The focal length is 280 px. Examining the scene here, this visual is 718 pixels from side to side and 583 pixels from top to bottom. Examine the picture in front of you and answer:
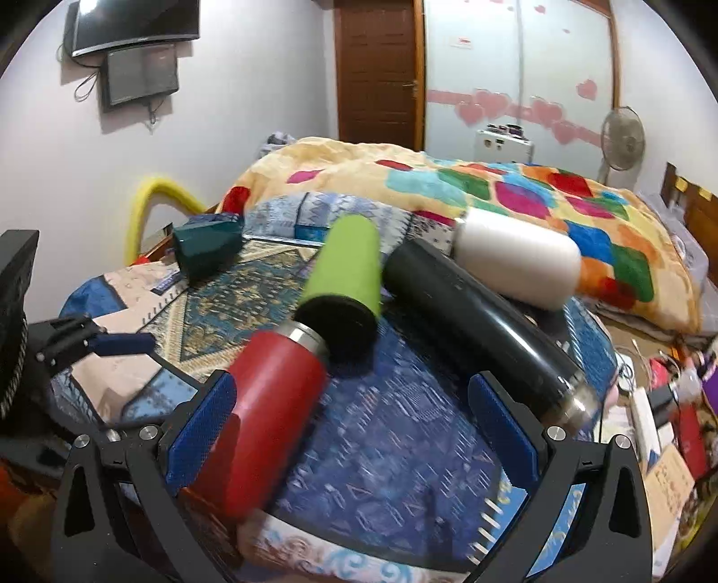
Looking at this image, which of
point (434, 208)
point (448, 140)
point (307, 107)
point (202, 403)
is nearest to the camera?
point (202, 403)

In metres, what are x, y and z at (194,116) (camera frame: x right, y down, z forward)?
(-0.826, -0.956, 1.060)

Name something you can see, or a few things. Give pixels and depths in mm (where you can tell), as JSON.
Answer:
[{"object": "black bottle", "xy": [485, 328], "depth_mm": 164}, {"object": "red bottle", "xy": [265, 412], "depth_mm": 124}, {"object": "lime green bottle", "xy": [348, 274], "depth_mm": 203}, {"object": "door", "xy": [379, 67], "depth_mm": 1923}, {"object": "bunched colourful quilt", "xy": [494, 188], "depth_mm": 615}, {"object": "fan", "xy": [622, 139]}]

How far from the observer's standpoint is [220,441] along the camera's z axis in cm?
10.5

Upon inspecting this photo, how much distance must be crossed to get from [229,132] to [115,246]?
945 millimetres

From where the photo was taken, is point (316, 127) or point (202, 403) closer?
point (202, 403)

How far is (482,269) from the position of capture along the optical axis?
24.4cm

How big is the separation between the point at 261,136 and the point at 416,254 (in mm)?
1886

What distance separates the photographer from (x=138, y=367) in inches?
8.05

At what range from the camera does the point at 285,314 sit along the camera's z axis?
0.865ft

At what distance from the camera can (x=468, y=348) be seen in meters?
0.171

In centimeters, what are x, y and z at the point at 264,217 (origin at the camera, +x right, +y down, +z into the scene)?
(-20.3, -18.7, 60.8)

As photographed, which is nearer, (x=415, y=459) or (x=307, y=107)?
(x=415, y=459)

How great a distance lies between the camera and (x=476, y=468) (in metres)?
0.139

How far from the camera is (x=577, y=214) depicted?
55.7cm

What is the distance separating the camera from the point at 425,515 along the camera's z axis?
0.118 metres

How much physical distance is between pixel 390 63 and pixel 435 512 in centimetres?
288.2

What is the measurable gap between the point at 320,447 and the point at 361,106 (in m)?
2.865
